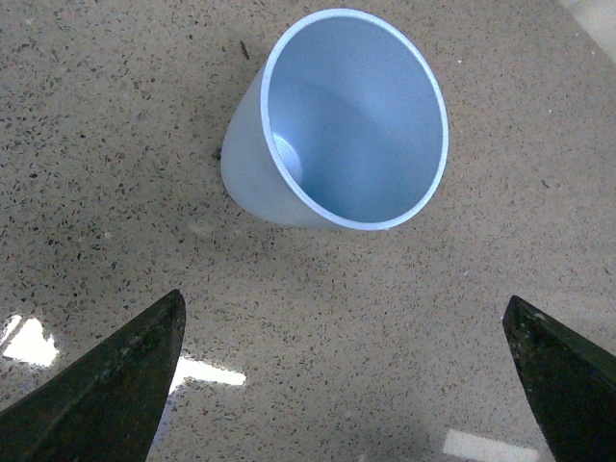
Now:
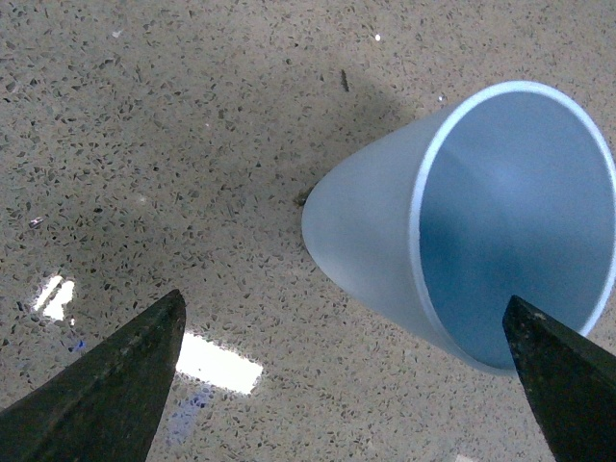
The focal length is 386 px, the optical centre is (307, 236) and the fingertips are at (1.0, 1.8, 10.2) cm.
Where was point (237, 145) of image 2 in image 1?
[154, 111]
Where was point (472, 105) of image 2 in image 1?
[289, 37]
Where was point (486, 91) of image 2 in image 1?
[299, 22]
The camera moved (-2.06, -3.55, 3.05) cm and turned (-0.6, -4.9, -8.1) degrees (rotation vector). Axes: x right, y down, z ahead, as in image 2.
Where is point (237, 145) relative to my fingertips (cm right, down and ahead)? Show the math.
In image 1: (154, 111)
Lens distortion: small
With the camera's turn undone = (154, 111) rotated by (0.6, 4.9, 8.1) degrees = (209, 92)
Shift in y = 92 − 145 = -53 px
Pixels from centre = 92 − 236 = -144 px
Depth = (focal length × move down − pixels from centre × move ahead) / shift = (386 × (-3.55) − (-144) × 3.05) / (-53) = (-1370.3 − (-439.2)) / (-53) = -931.1 / (-53) = 17.6 cm
Right of the camera = (x − centre x) × depth / focal length = (237 − 307) × 17.6 / 386 = -3.2 cm
Down from the camera = (y − centre y) × depth / focal length = (145 − 236) × 17.6 / 386 = -4.1 cm
Offset = (right, down, depth) − fingertips = (-3.2, -4.1, 17.6) − (1.0, 1.8, 10.2) = (-4.2, -5.9, 7.4) cm
Would the fingertips close on that exact spot? no
